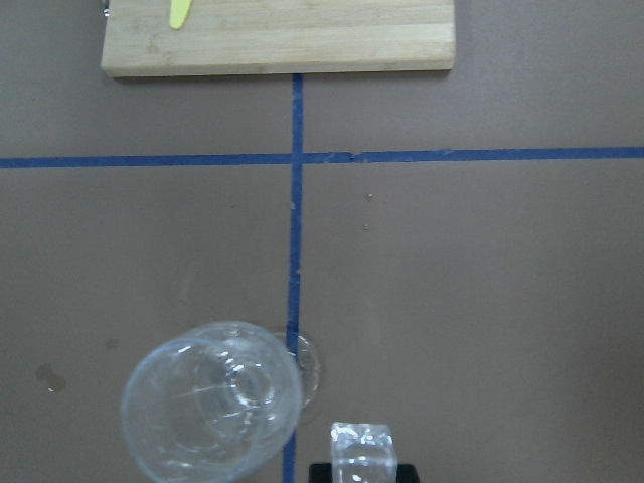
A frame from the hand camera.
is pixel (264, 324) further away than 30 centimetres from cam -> yes
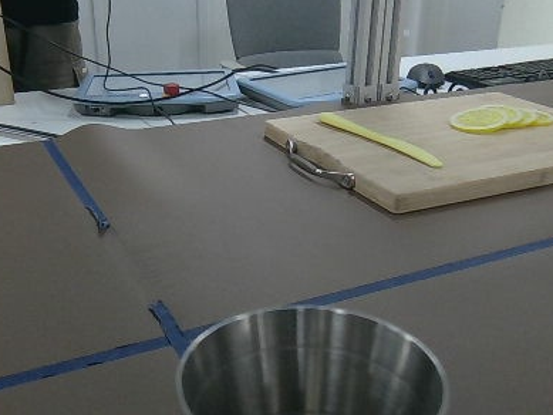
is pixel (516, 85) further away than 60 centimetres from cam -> yes
